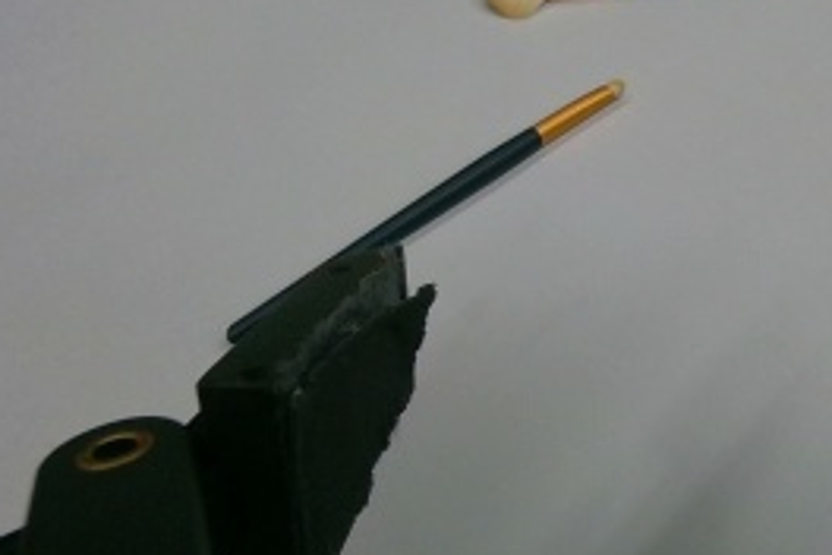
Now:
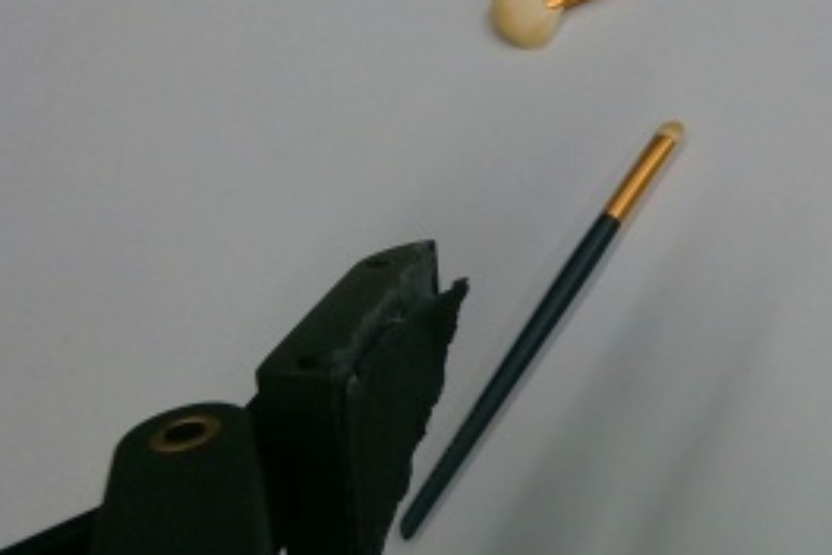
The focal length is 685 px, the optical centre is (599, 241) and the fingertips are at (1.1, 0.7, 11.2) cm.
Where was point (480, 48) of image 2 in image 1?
[469, 16]
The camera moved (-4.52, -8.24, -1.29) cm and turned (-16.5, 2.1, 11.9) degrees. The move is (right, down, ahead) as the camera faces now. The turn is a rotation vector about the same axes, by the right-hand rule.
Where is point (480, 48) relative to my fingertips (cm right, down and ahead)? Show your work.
Same point in image 1: (469, 16)
Lens distortion: small
With the camera's turn undone = (469, 16) rotated by (16.5, -2.1, -11.9) degrees = (348, -193)
Disparity in y = -193 - 48 = -241 px
Pixels from centre = -193 - 241 = -434 px
Depth = (focal length · move down - pixels from centre · move ahead) / disparity = (685 · (-8.24) - (-434) · (-1.29)) / (-241) = (-5644.4 - 559.86) / (-241) = -6204.26 / (-241) = 25.7 cm
Right of the camera = (x - centre x) · depth / focal length = (480 - 599) · 25.7 / 685 = -4.5 cm
Down from the camera = (y - centre y) · depth / focal length = (48 - 241) · 25.7 / 685 = -7.2 cm
From the fingertips = (right, down, depth) - fingertips = (-4.5, -7.2, 25.7) - (1.1, 0.7, 11.2) = (-5.6, -7.9, 14.5) cm
Between the fingers? no
